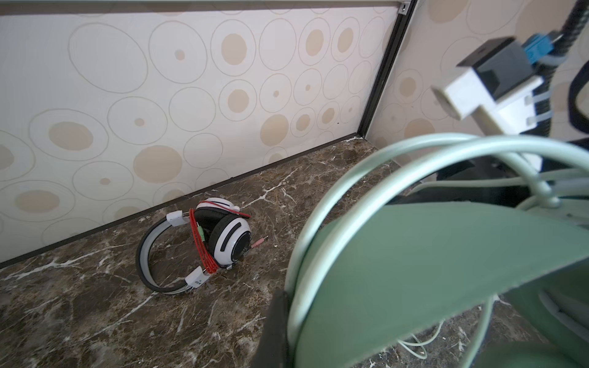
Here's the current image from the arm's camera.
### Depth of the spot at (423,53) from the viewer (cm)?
63.5 cm.

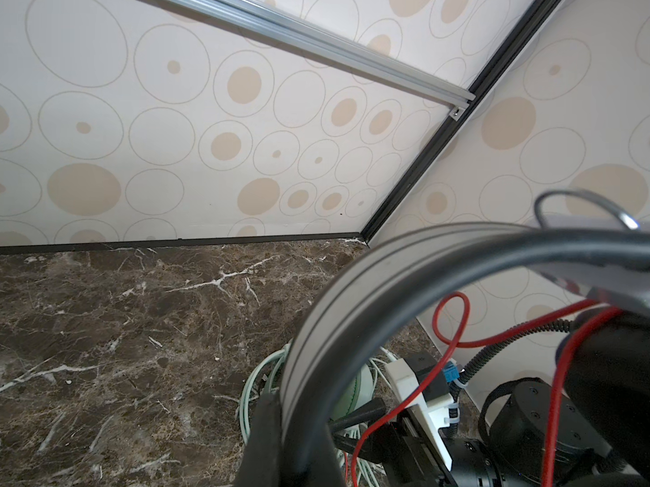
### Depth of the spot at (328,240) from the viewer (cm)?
86.2 cm.

